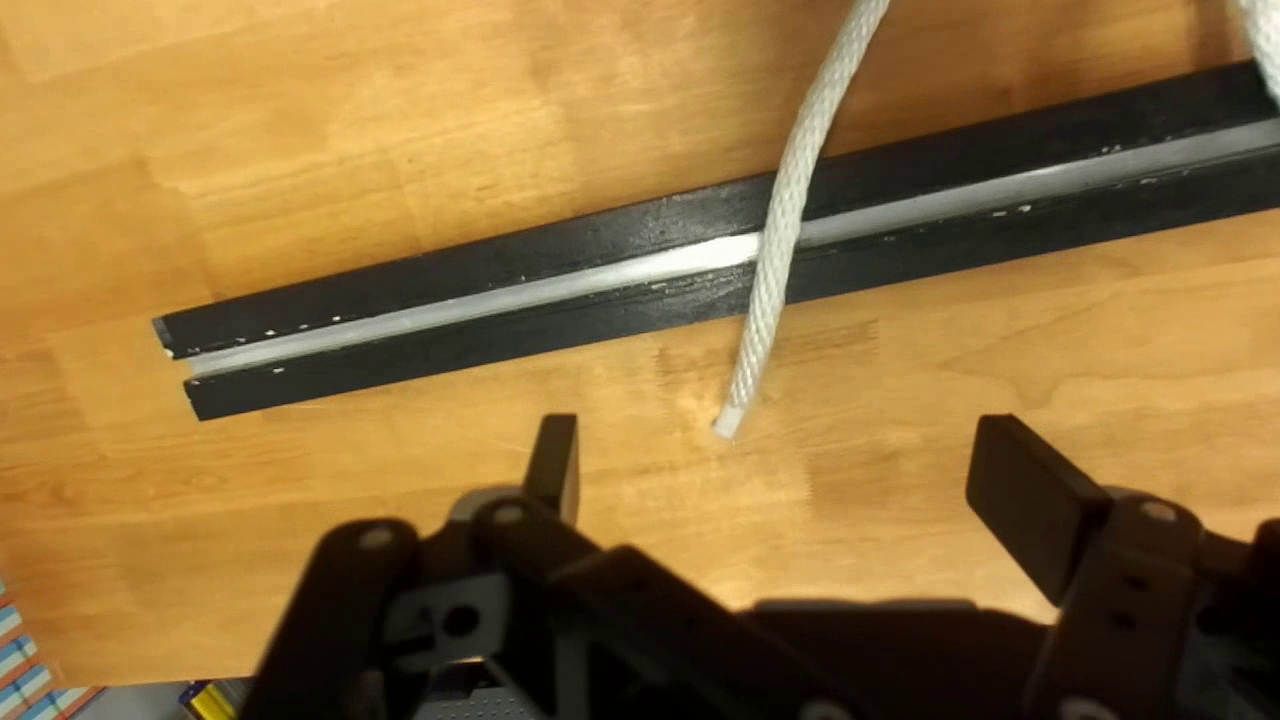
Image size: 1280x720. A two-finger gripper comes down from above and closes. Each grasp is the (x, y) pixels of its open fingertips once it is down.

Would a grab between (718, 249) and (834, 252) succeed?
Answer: Yes

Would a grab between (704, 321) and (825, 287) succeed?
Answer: Yes

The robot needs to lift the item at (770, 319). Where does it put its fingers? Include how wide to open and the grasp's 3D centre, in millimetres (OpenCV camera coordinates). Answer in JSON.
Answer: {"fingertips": [[738, 244], [812, 259]], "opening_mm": 37, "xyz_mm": [66, -56, 367]}

